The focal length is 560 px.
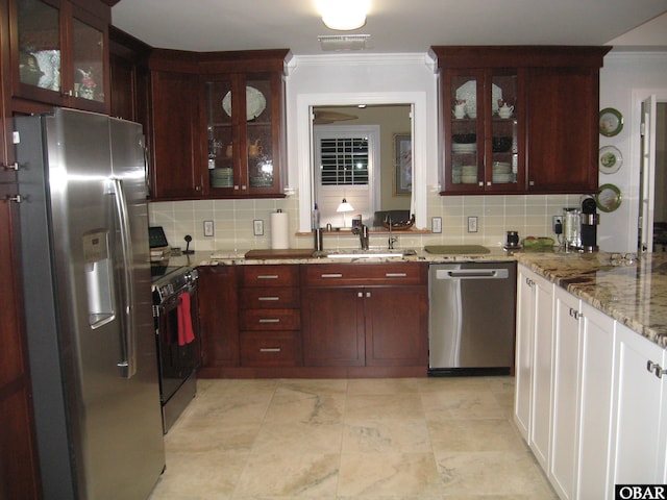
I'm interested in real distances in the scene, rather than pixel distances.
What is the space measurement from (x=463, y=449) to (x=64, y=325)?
7.02ft

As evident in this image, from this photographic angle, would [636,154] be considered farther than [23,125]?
Yes

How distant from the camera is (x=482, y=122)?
4.18 metres

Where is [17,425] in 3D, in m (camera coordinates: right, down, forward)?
(-1.09, 0.60, 1.94)

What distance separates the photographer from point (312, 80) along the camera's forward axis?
4.51 metres

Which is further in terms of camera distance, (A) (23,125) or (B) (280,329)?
(B) (280,329)

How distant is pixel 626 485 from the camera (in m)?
1.79

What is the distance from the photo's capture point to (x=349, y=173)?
716cm

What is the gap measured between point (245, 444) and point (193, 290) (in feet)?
3.97

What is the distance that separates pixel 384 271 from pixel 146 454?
2.08 metres

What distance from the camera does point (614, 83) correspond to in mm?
4477

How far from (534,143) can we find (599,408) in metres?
2.64

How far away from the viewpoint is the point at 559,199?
15.0ft

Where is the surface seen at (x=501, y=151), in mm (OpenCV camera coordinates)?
(1267, -741, 4250)

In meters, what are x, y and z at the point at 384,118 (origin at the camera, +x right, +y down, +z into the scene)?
(0.63, -1.65, 7.06)

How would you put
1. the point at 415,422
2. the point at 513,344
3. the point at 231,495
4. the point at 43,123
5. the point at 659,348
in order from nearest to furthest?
the point at 659,348
the point at 43,123
the point at 231,495
the point at 415,422
the point at 513,344

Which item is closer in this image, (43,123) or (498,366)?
(43,123)

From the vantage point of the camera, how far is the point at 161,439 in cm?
278

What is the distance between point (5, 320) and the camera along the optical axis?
1.88 m

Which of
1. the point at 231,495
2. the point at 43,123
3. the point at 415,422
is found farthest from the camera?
the point at 415,422

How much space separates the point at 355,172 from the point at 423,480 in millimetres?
4881

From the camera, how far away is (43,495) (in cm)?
204

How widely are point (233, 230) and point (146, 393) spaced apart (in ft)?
7.34
